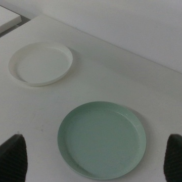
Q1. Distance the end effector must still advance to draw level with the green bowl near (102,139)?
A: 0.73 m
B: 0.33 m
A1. B

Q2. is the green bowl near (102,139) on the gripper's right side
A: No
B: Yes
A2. B

